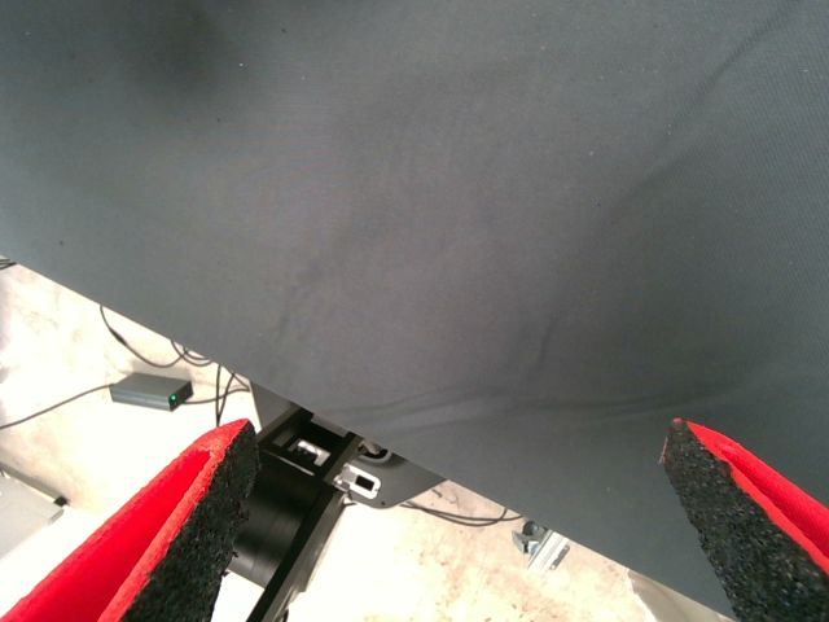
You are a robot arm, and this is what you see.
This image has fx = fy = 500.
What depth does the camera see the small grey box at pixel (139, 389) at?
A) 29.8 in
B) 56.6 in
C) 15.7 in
B
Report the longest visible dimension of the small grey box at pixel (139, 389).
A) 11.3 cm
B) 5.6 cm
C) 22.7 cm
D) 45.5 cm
C
